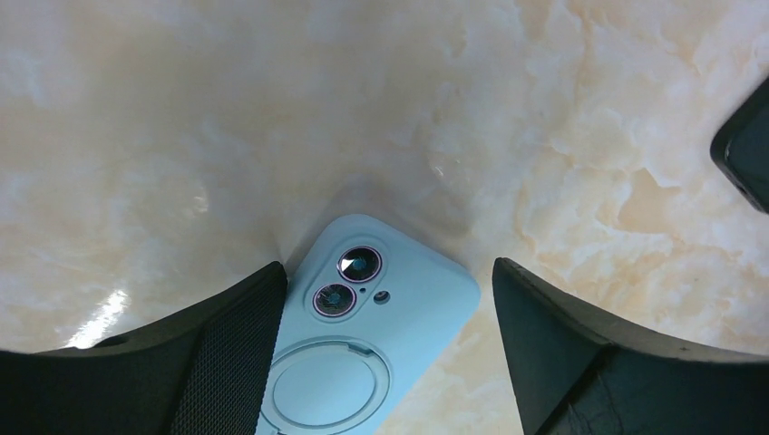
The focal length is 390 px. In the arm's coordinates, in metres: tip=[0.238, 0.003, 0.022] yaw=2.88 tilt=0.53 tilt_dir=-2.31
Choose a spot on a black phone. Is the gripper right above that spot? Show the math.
Black phone: pixel (741, 140)
Where the gripper would land: (390, 266)
Gap right in the picture: about 0.158 m
Gap up in the picture: about 0.041 m
Picture right, in the arm's axes = (cos(yaw), sin(yaw)) = (cos(2.88), sin(2.88)) = (-0.966, 0.259)
Picture up, in the arm's axes = (-sin(yaw), cos(yaw)) = (-0.259, -0.966)
Move = gap right * picture right + gap up * picture up = 0.158 * (-0.966, 0.259) + 0.041 * (-0.259, -0.966) = (-0.163, 0.001) m
New position = tip + move = (0.238, 0.003) + (-0.163, 0.001) = (0.075, 0.004) m
Length of the move = sqrt((-0.163)^2 + 0.001^2) = 0.163 m
Lined up (within 0.02 m)? 0.163 >= 0.02, so no
